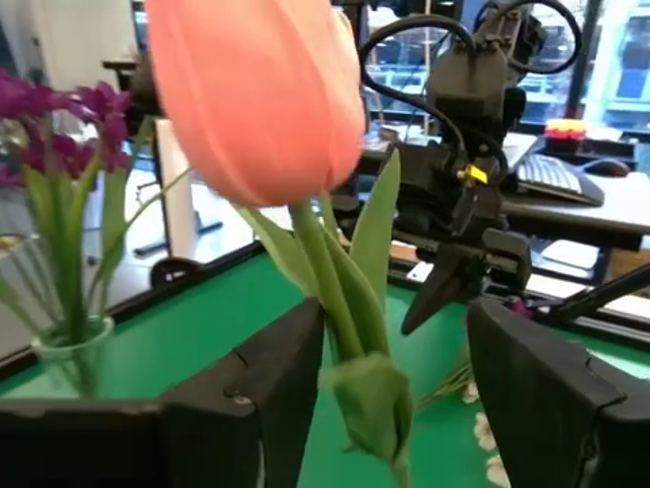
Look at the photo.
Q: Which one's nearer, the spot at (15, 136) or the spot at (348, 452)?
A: the spot at (15, 136)
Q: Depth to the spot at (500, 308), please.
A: approx. 9.7 centimeters
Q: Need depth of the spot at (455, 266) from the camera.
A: approx. 35.0 centimeters
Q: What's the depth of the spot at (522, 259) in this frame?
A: approx. 33.0 centimeters
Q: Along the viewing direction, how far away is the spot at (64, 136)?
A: approx. 27.4 centimeters
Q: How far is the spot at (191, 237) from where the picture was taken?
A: approx. 242.5 centimeters
